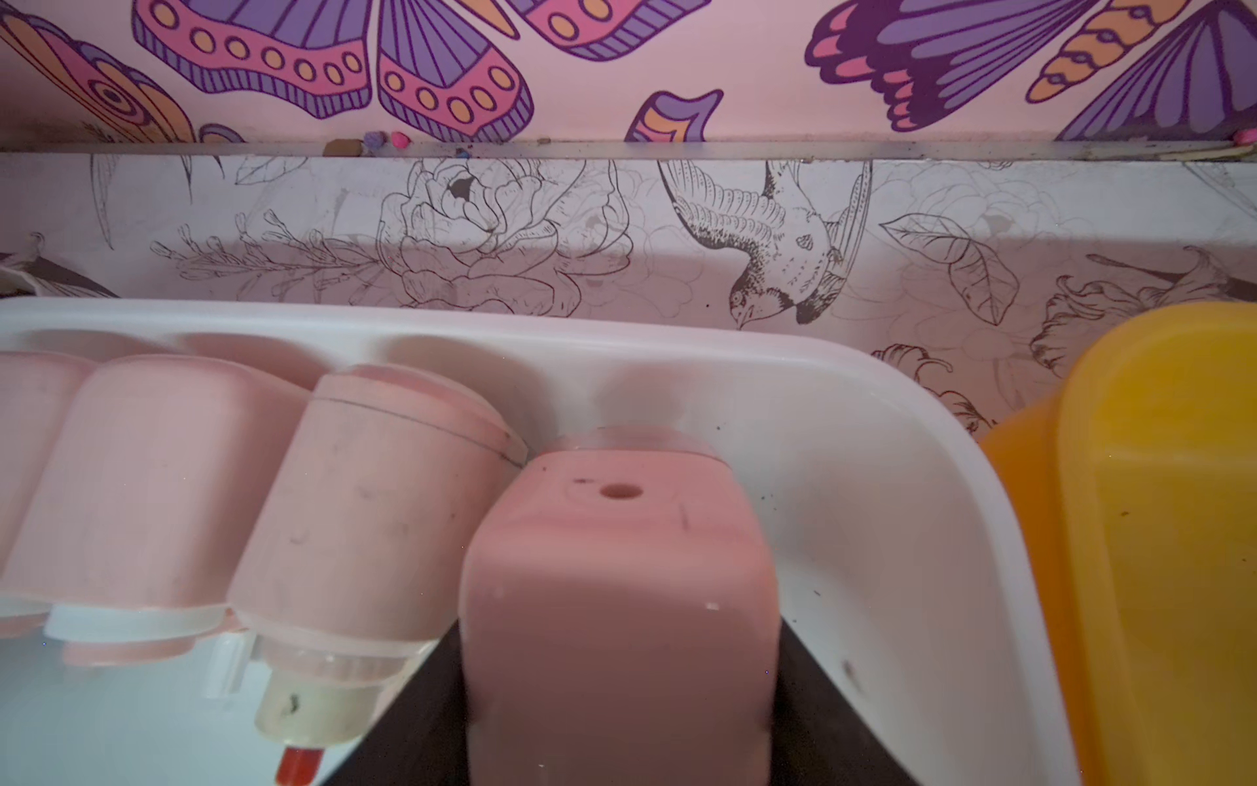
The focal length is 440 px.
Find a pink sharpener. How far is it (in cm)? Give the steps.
Position in the image: (620, 545)
Endpoints: (459, 617), (780, 617)
Size in the image = 780 - 459 = 321 px
Physical size ≈ 5.0 cm
Depth = focal length · physical size / size in the image = 440 · 5.0 / 321 = 6.9 cm
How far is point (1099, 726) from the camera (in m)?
0.09
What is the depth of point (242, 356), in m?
0.15
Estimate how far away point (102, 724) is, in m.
0.17
